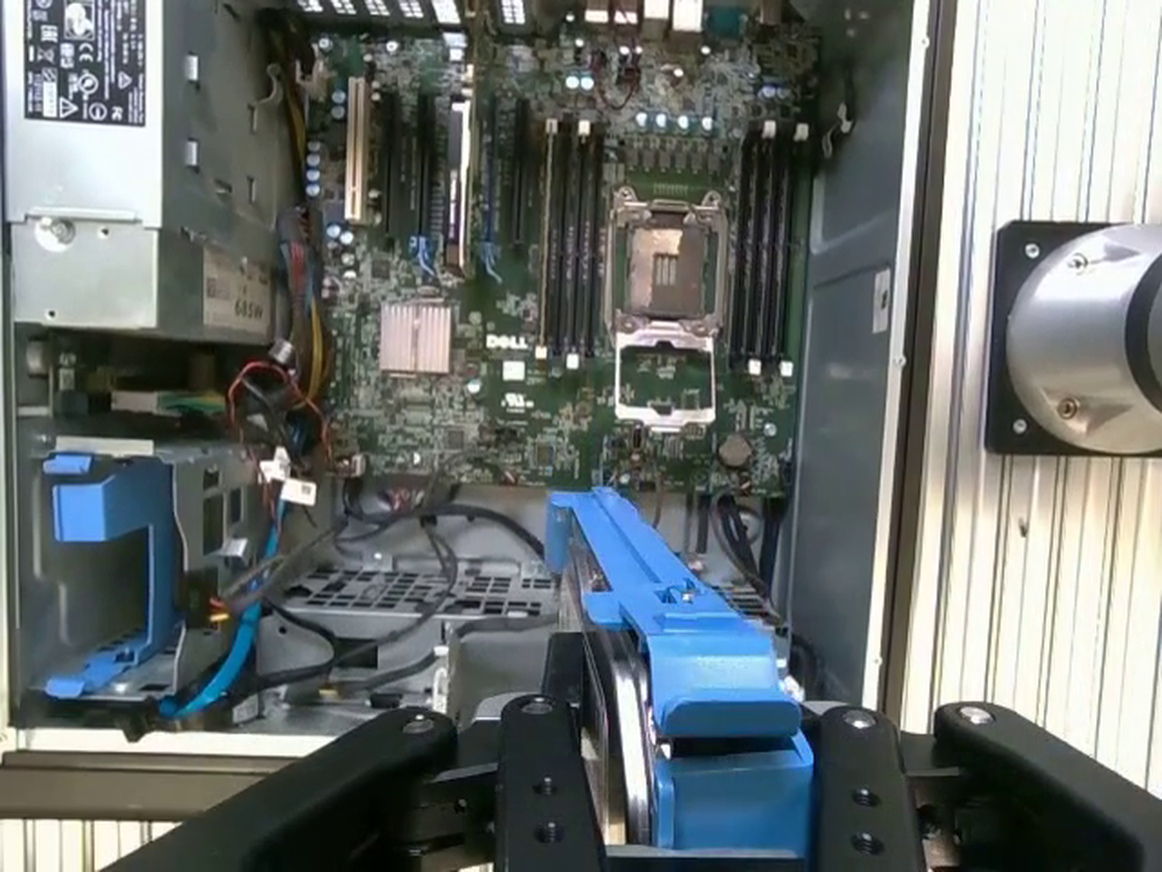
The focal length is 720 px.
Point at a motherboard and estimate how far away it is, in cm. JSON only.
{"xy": [563, 217], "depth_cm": 46.2}
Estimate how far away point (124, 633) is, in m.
0.404
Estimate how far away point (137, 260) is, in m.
0.315
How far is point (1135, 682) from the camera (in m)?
0.531
